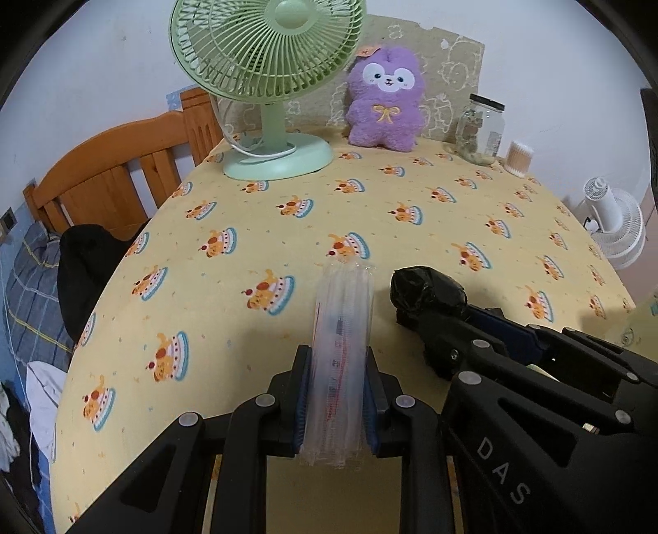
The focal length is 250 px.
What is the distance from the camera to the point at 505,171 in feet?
1.32

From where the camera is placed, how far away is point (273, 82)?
19.3cm

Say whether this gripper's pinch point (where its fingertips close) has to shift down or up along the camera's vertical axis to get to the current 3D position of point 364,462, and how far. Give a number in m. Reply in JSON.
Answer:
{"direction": "down", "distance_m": 0.057}

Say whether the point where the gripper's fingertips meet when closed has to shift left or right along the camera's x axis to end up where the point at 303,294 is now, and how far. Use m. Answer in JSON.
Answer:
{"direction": "left", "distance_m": 0.020}

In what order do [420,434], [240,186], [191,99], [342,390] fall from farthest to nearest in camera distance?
[191,99]
[240,186]
[342,390]
[420,434]

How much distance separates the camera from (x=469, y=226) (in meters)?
0.25

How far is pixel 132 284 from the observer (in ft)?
0.61

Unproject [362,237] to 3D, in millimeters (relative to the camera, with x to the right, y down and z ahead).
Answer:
(28, -46, 227)

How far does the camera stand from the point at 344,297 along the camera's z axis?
123 mm

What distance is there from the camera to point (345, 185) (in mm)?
293

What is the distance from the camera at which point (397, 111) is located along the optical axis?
1.123 ft

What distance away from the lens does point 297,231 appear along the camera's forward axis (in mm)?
232

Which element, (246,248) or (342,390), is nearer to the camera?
(342,390)

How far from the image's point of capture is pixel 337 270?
133 millimetres

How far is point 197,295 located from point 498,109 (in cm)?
54.8

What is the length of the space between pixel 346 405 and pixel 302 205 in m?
0.22

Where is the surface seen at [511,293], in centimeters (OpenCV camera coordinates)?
(16.0, 0.6, 18.4)

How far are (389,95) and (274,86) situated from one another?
231mm

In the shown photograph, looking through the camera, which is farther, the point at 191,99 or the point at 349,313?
the point at 191,99

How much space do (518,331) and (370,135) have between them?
0.40 meters

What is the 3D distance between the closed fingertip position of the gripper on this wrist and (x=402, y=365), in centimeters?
4.9

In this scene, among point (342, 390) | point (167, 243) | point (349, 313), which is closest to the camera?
point (342, 390)

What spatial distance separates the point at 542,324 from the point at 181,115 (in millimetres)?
677

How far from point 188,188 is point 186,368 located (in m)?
0.27

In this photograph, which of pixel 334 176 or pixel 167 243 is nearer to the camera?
pixel 167 243

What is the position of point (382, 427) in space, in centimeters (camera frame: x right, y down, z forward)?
(1.6, 4.4, 6.9)

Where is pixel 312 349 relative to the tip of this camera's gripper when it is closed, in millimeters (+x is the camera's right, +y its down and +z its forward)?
(-8, -7, -21)
